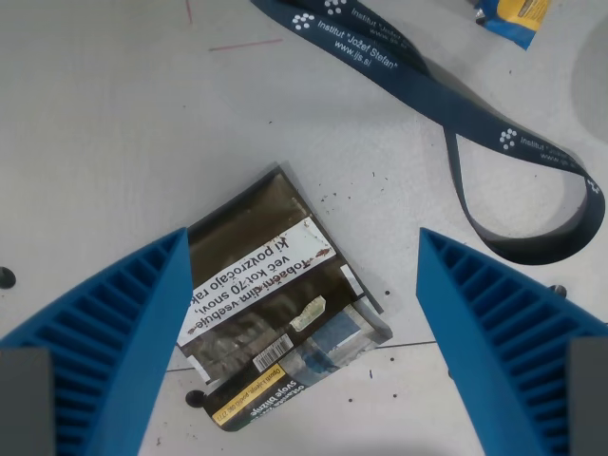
* **width of the dark pouch located at <275, 313> in scene:** 14.3 cm.
* **the dark pouch located at <275, 313>–the blue bag located at <515, 17> distance:** 24.5 cm.
* **farther target (the dark pouch located at <275, 313>, the lanyard located at <446, 104>):** The dark pouch.
